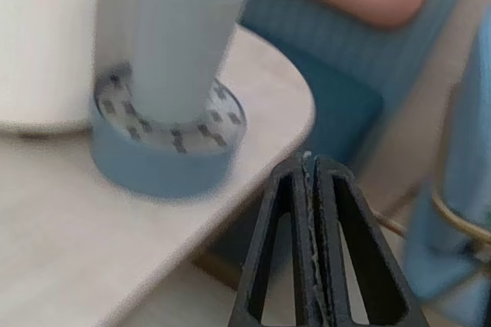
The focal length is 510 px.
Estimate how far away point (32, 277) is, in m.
0.326
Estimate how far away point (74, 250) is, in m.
0.353
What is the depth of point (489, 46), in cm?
77.2
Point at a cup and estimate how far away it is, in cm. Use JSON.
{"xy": [183, 46], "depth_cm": 33.8}
